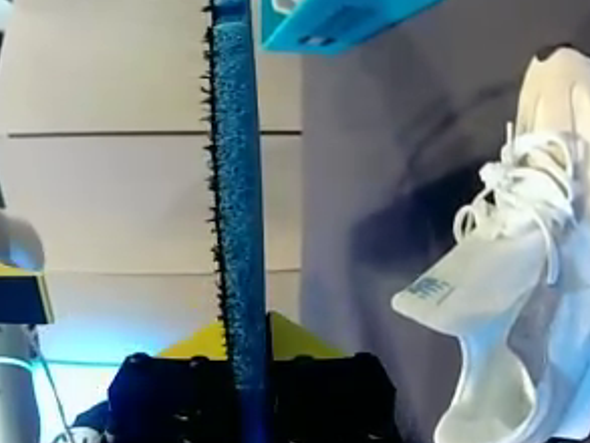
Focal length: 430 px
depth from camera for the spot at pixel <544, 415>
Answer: Around 21.2 centimetres.
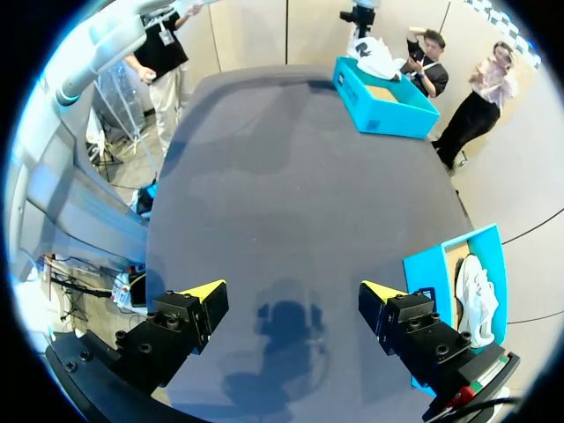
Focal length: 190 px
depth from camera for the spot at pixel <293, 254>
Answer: Around 38.8 centimetres.
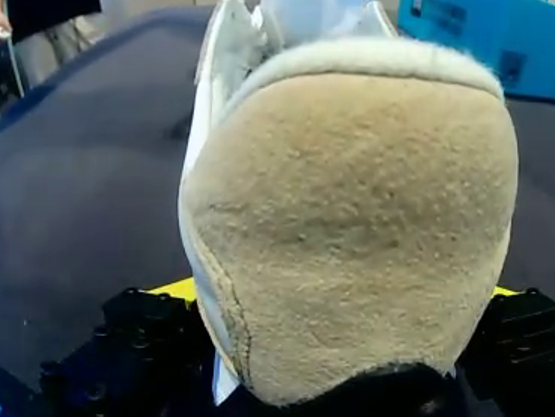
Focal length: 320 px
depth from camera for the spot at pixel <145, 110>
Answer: Around 28.0 centimetres.
